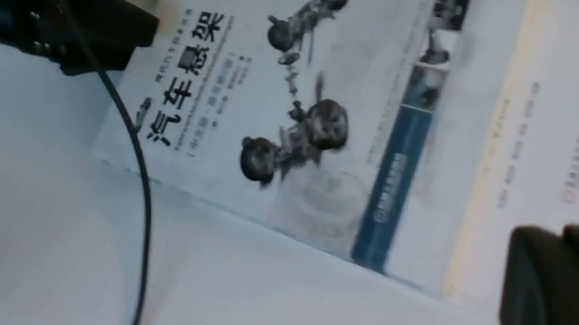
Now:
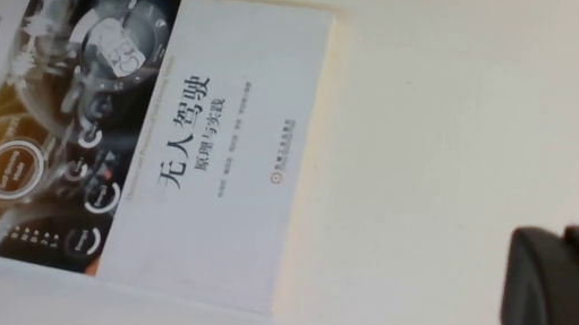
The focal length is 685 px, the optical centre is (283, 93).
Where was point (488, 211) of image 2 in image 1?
out of view
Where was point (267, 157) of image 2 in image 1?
[558, 172]
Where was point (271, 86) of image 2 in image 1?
[565, 89]
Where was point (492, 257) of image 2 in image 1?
out of view
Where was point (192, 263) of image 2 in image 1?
[466, 276]
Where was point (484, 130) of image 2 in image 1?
out of view
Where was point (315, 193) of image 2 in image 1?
out of view
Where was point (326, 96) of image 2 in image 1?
out of view
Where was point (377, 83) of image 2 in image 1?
out of view
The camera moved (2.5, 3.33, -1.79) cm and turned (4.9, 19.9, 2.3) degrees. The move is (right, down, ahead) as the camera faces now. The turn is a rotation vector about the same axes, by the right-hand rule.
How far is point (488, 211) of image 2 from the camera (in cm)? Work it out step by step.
Match in image 1: out of view, so can't triangulate
Estimated depth ≈ 39.0 cm
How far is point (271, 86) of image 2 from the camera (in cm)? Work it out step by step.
Match in image 1: (565, 89)
Lens distortion: small
Corrected for the turn = (565, 89) rotated by (-4.9, -19.9, -2.3) degrees = (314, 140)
Shift in y = 140 − 86 = 54 px
Pixels from centre = 140 − 93 = 47 px
Depth = (focal length × move down − pixels from centre × move ahead) / shift = (685 × 3.33 − 47 × (-1.79)) / 54 = (2281.05 − (-84.13)) / 54 = 2365.18 / 54 = 43.8 cm
